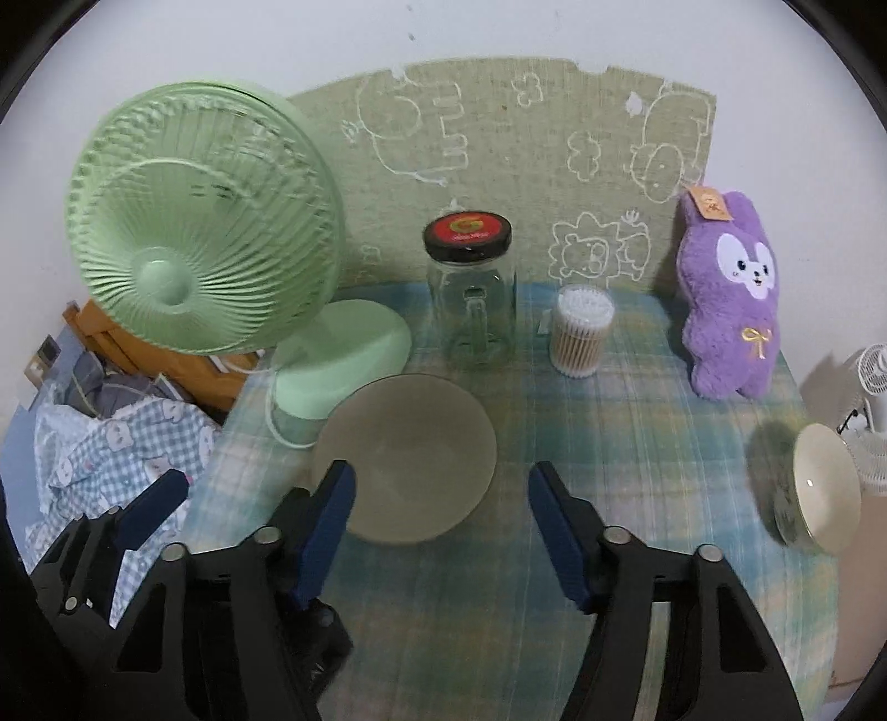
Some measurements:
Query: If I stand where the camera is, which way do I move my hand to go from the green fan to the purple plush toy, right or left?
Result: right
Query: Taking x as the pixel column, increasing rightward, which object would argmax over x return: the purple plush toy or the jar?
Result: the purple plush toy
Query: Sorting by position in the frame with the lowest in the image listed first, which of the purple plush toy or the green fan comes first?
Result: the purple plush toy
Query: After mirroring the image left-to-right, which would appear higher, the purple plush toy or the green fan?
Result: the green fan
Query: If a sonar at the camera pinged, whose echo would come back last, the green fan or the jar?
Result: the jar
Query: Right or left: which direction should I push the green fan to widen its gap from the photo's centre line?
Result: left
